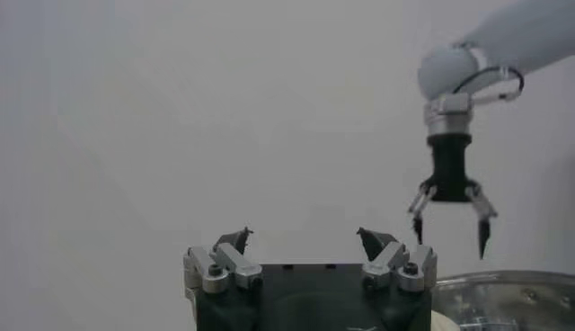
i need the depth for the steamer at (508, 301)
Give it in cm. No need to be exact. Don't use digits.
Forty-three centimetres
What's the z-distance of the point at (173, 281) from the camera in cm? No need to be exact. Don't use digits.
Sixty-four centimetres
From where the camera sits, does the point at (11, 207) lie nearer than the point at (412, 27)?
Yes
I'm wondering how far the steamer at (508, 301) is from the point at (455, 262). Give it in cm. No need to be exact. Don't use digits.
Thirty centimetres
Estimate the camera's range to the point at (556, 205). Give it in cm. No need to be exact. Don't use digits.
Seventy-eight centimetres
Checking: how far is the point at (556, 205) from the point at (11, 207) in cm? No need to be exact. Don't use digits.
One hundred thirty-one centimetres
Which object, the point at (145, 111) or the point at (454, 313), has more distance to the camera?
The point at (145, 111)
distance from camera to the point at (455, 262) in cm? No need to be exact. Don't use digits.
Seventy-one centimetres
